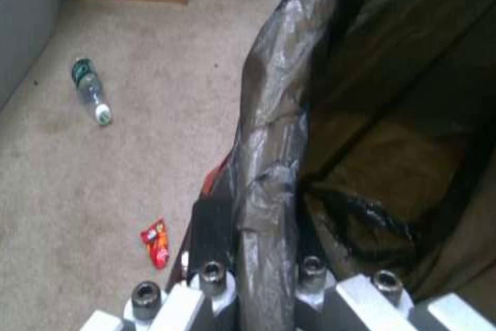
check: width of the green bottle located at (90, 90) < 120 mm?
Yes

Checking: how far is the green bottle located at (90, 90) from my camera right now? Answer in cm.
Roughly 80.4 cm

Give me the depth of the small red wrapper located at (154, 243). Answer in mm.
Roughly 586 mm

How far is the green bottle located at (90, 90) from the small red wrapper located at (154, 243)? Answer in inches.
Roughly 14.7 in

